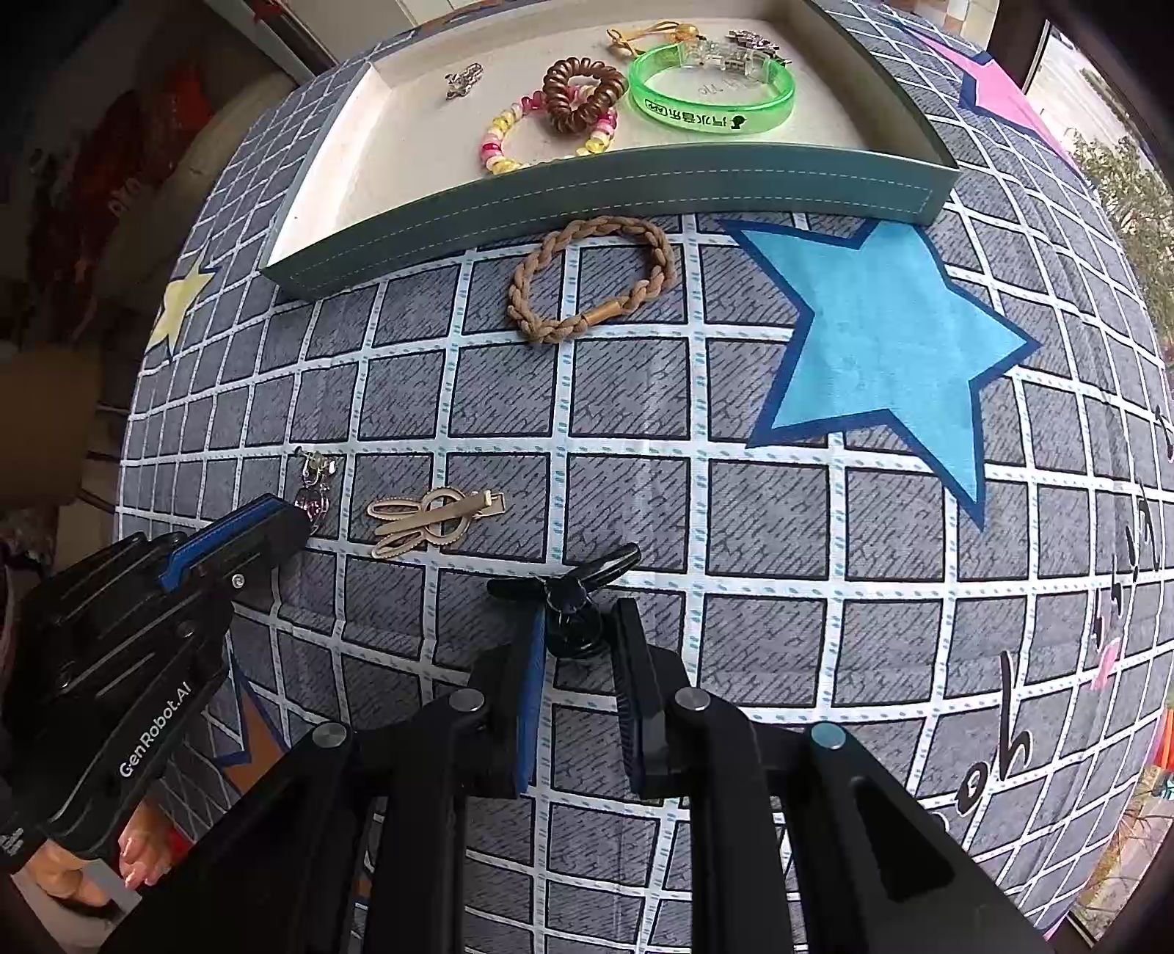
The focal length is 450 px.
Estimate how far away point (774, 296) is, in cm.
12.7
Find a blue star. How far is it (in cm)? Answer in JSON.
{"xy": [890, 346], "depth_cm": 11.6}
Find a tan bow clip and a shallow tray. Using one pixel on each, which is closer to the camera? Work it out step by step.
Tan bow clip: at (413, 525), depth ≈ 14.9 cm
Shallow tray: at (393, 187), depth ≈ 17.5 cm
Compare the depths: 14.9 < 17.5
Answer: tan bow clip
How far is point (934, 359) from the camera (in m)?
0.11
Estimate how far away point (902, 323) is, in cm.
11.5
